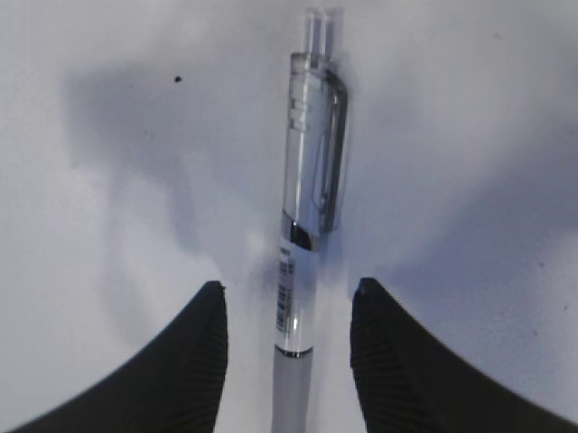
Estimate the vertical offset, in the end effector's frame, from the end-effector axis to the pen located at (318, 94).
up 2.0in
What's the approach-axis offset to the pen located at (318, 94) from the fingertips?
~0.6in
